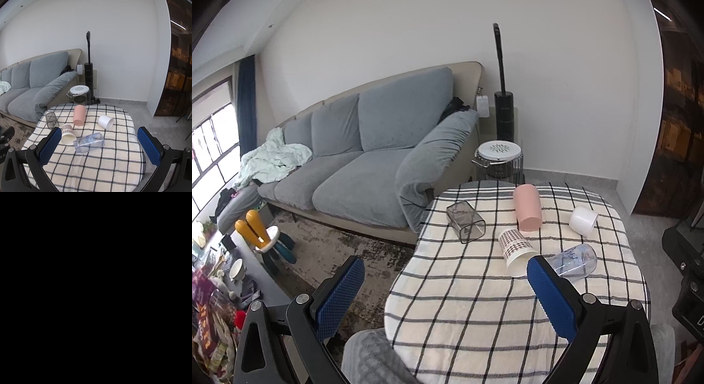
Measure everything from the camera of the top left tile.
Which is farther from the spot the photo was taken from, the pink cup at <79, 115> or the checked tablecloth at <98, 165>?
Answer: The pink cup is more distant.
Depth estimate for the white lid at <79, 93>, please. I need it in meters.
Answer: Maybe 0.785 m.
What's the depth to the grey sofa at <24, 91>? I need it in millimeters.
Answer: It's 1189 mm away.
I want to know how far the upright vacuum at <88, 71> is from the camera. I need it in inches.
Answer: Depth: 45.4 in.
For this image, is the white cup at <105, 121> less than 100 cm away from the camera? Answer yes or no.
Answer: yes
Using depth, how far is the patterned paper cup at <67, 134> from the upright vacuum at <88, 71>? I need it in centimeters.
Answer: The distance is about 93.6 cm.
